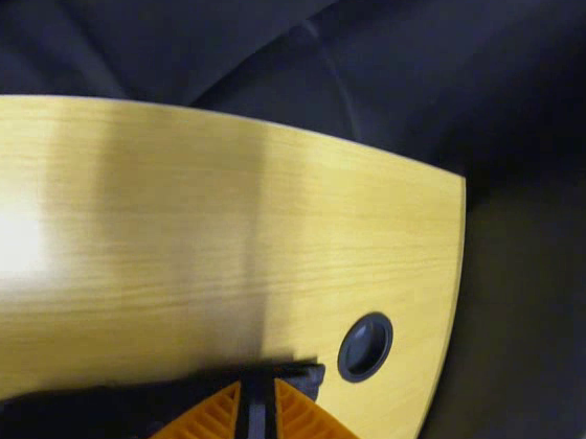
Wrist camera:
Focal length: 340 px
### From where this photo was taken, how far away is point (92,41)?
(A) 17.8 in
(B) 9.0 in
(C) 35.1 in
A

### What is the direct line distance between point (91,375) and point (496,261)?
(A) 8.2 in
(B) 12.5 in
B

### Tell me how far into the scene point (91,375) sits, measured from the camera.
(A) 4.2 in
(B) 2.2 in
A

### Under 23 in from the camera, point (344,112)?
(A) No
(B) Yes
B

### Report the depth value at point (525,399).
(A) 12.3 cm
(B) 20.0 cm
B

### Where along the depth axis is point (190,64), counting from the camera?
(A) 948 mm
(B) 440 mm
B

